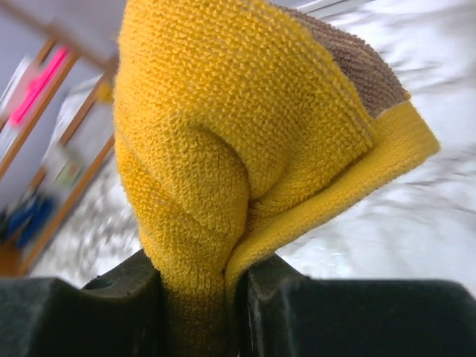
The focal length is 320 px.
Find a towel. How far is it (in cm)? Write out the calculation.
Location: (271, 126)
Endpoints: (122, 178), (392, 178)
Size in pixels = 392 - 122 = 270 px
Actual size ≈ 6.7 cm
Distance = focal length * actual size / size in pixels = 320 * 6.7 / 270 = 7.9 cm
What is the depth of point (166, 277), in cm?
7.7
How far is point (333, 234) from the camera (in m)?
0.337
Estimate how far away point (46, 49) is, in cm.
56.4
